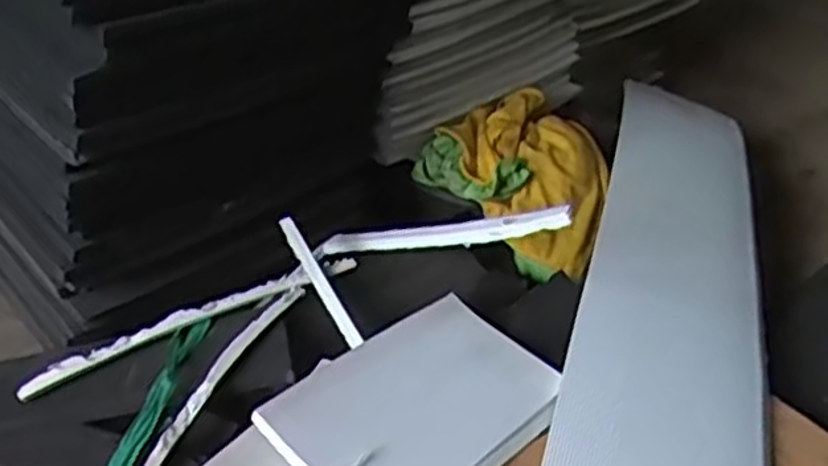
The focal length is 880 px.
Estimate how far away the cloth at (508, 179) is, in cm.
91.4
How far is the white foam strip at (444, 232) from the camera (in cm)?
73.5
